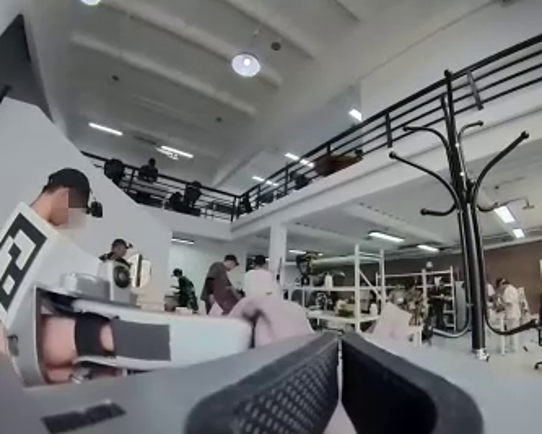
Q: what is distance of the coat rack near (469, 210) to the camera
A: 474 mm.
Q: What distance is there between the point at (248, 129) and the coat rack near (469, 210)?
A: 7312 mm.
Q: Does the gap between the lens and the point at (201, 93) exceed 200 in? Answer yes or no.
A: Yes.
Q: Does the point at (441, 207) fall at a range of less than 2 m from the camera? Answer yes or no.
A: No.
